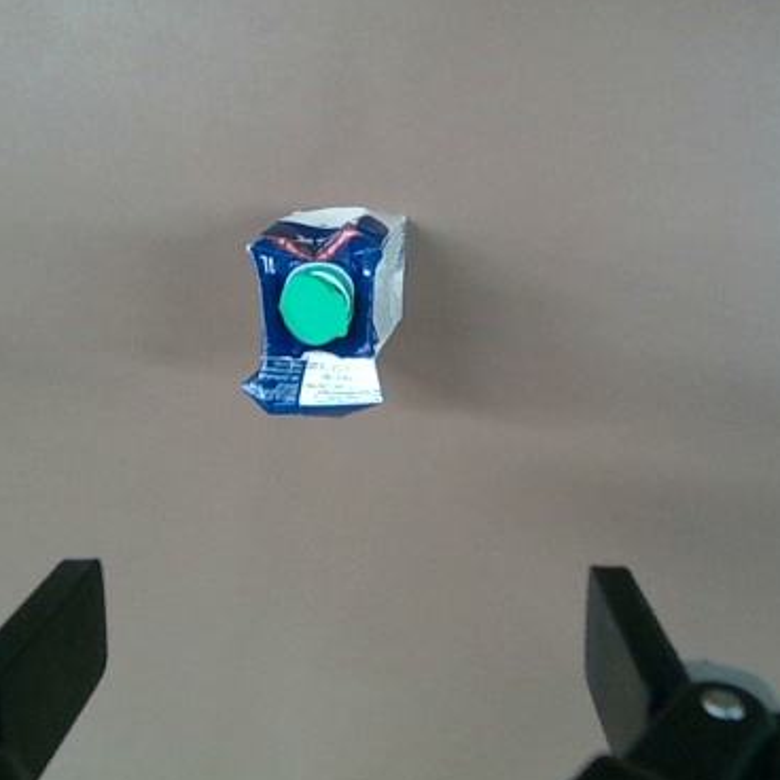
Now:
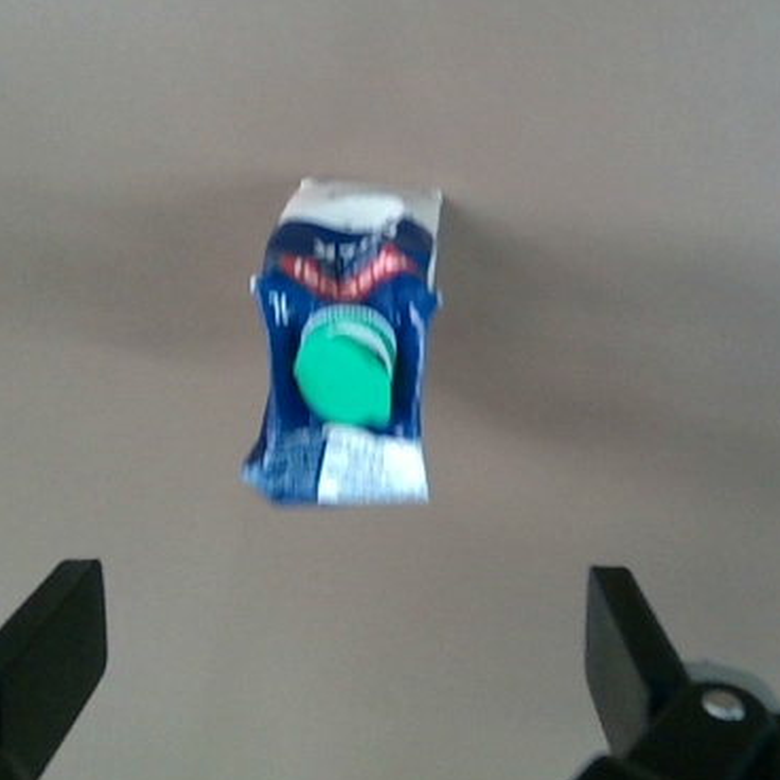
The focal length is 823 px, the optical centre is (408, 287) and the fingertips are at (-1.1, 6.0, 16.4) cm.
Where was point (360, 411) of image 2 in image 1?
[328, 334]
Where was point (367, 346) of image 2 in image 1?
[332, 284]
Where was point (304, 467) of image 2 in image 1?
[289, 381]
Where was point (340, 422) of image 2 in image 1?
[316, 349]
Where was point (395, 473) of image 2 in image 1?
[358, 383]
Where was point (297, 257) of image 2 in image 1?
[282, 237]
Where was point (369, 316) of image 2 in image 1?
[334, 268]
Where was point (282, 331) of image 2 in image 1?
[270, 280]
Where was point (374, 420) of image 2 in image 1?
[340, 339]
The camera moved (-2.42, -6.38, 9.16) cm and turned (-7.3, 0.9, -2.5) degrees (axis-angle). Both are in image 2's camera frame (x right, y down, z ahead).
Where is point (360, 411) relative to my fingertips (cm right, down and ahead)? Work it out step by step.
In image 1: (328, 334)
Lens distortion: small
Without the rotation = (328, 334) rotated by (7.3, -0.9, 2.5) degrees = (315, 225)
Parallax in y = 225 - 411 = -186 px
Pixels from centre = 225 - 287 = -62 px
Depth = (focal length × move down - pixels from centre × move ahead) / parallax = (823 × (-6.38) - (-62) × 9.16) / (-186) = (-5250.74 - (-567.92)) / (-186) = -4682.82 / (-186) = 25.2 cm
Right of the camera = (x - centre x) × depth / focal length = (360 - 408) × 25.2 / 823 = -1.5 cm
Down from the camera = (y - centre y) × depth / focal length = (411 - 287) × 25.2 / 823 = 3.8 cm
Offset = (right, down, depth) - fingertips = (-1.5, 3.8, 25.2) - (-1.1, 6.0, 16.4) = (-0.4, -2.2, 8.8) cm
Between the fingers? no
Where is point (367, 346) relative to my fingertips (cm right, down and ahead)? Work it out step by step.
In image 1: (332, 284)
Lens distortion: small
Without the rotation = (332, 284) rotated by (7.3, -0.9, 2.5) degrees = (321, 175)
Parallax in y = 175 - 346 = -171 px
Pixels from centre = 175 - 287 = -112 px
Depth = (focal length × move down - pixels from centre × move ahead) / parallax = (823 × (-6.38) - (-112) × 9.16) / (-171) = (-5250.74 - (-1025.92)) / (-171) = -4224.82 / (-171) = 24.7 cm
Right of the camera = (x - centre x) × depth / focal length = (367 - 408) × 24.7 / 823 = -1.2 cm
Down from the camera = (y - centre y) × depth / focal length = (346 - 287) × 24.7 / 823 = 1.8 cm
Offset = (right, down, depth) - fingertips = (-1.2, 1.8, 24.7) - (-1.1, 6.0, 16.4) = (-0.1, -4.2, 8.3) cm
Between the fingers? no
